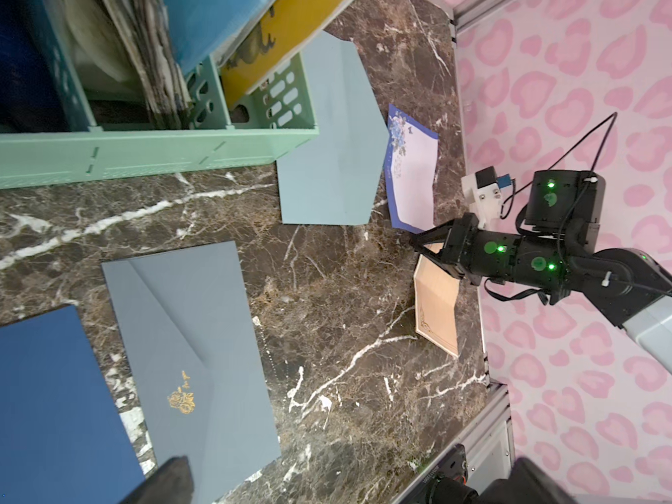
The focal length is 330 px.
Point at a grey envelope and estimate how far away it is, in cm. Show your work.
Location: (180, 298)
Edges: (168, 252), (222, 495)
Apparent span = √((222 - 168)² + (495 - 252)²) = 249 px
True span ≈ 22.0 cm
Depth = focal length × true span / apparent span = 330 × 22.0 / 249 = 29.2 cm
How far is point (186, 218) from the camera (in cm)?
30.1
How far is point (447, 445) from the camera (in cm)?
59.1
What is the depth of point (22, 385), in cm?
22.7
